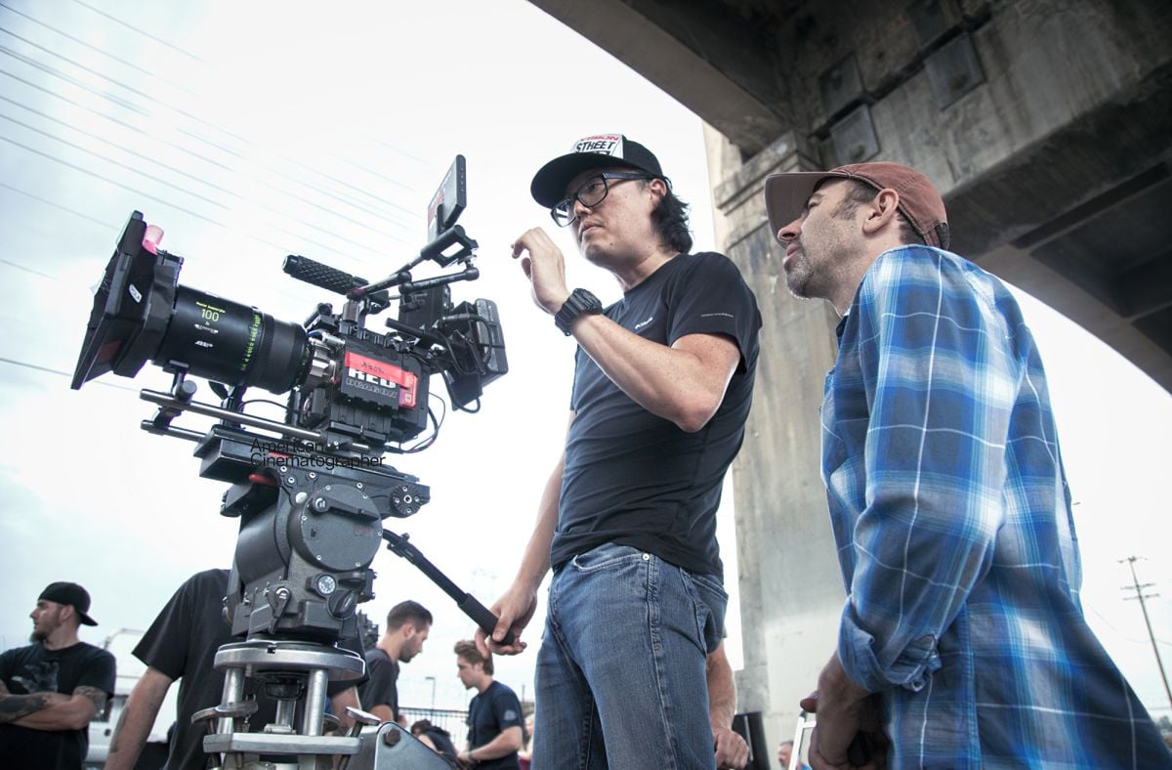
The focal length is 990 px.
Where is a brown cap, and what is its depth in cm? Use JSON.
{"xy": [871, 175], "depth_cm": 146.3}
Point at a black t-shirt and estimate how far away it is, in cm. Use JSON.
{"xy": [646, 447], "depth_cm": 161.1}
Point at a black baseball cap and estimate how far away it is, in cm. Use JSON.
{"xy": [591, 159], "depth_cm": 193.2}
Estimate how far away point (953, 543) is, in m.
1.071
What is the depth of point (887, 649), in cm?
108.4
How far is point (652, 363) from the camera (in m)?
1.499
